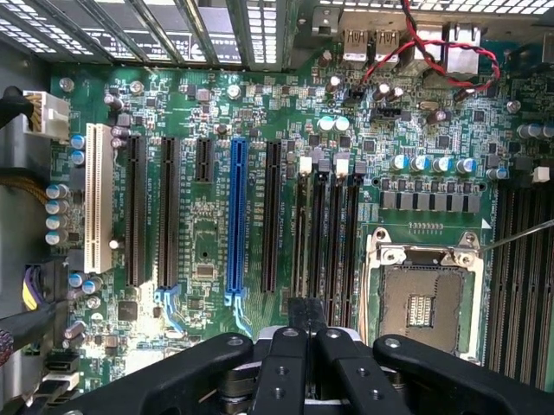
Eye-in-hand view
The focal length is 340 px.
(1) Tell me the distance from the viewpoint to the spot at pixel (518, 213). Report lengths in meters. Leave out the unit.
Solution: 0.206
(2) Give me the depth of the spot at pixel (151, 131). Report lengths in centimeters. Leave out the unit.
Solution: 20.2
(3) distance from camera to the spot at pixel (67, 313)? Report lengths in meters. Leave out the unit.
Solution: 0.207
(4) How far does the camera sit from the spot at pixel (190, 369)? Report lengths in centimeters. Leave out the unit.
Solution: 8.7
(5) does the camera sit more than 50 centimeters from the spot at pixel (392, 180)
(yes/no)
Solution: No
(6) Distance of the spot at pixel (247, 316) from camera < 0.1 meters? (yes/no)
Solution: No
